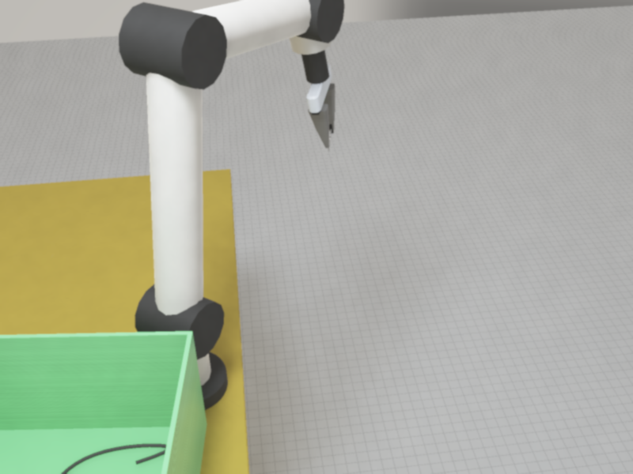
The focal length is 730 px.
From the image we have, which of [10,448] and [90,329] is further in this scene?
[90,329]

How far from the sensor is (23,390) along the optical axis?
3.986 feet

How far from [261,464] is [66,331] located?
2.845 ft

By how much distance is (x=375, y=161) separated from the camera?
353.4 centimetres

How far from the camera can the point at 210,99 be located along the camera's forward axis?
4.125m

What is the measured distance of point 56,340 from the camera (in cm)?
115.0

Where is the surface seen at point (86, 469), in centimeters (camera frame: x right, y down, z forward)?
(-37.7, 38.2, 120.3)

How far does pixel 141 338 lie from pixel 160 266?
0.117m

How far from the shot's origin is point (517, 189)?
3.312m

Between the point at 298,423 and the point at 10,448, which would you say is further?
the point at 298,423

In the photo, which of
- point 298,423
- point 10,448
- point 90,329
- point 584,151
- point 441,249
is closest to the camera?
point 10,448

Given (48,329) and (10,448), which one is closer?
(10,448)

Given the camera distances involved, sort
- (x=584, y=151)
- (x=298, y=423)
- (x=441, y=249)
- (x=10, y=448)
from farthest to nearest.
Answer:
(x=584, y=151)
(x=441, y=249)
(x=298, y=423)
(x=10, y=448)

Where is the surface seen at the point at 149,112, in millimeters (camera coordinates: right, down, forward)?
(-241, -180, 1061)

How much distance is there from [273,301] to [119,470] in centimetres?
152.3

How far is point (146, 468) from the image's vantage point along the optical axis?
120.2cm

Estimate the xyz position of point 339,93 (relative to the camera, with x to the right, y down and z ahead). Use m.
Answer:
(0.128, -0.816, 4.167)

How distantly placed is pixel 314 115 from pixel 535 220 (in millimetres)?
1901

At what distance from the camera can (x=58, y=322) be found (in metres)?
1.500

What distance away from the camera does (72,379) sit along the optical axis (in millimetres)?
1201

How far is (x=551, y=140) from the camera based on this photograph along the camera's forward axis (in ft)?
12.076

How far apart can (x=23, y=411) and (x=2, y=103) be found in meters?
3.316

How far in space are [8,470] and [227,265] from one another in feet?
2.050
